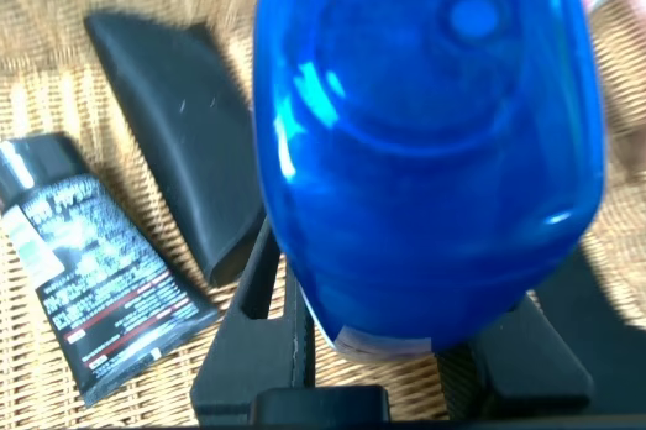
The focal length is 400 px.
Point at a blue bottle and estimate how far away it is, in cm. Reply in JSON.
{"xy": [429, 171], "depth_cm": 5.1}
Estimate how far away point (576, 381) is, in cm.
6.8
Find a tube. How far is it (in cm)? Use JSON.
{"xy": [89, 262], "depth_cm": 19.7}
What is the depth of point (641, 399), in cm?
22.6
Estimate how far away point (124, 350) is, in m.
0.20
